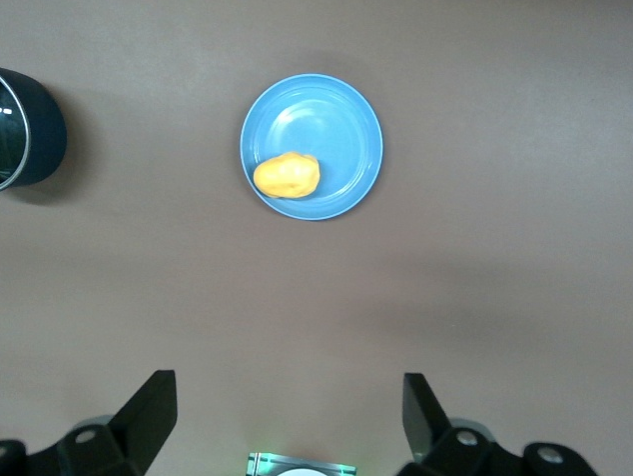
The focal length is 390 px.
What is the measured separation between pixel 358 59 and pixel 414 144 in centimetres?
14.2

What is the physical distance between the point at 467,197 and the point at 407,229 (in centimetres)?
10.0

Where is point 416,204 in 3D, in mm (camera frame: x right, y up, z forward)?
(150, 50, 579)

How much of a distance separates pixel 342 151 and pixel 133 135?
0.306m

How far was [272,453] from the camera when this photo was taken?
682 millimetres

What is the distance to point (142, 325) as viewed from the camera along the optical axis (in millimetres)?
629

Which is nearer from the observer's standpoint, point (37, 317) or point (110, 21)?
point (110, 21)

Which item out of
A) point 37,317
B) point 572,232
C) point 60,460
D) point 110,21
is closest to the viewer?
point 60,460

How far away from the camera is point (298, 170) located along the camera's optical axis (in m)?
0.514

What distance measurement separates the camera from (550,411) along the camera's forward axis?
2.150 feet

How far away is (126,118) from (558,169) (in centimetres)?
63.7

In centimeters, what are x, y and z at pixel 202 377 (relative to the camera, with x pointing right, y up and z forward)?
(-19.3, -23.5, 64.9)

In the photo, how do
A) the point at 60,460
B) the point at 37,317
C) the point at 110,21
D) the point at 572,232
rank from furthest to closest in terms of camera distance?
the point at 37,317
the point at 572,232
the point at 110,21
the point at 60,460

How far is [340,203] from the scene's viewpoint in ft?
1.850

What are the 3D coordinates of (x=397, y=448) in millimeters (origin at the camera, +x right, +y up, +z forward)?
(144, -373, 676)

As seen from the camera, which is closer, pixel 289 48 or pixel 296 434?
pixel 289 48

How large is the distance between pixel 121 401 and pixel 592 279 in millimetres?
805

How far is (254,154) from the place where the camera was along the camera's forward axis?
55.4 centimetres

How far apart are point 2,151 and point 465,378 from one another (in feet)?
2.610

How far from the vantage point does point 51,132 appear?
1.717 ft

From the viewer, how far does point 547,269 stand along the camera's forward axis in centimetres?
59.9

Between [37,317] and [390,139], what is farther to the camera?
[37,317]

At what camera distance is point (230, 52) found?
0.536 metres
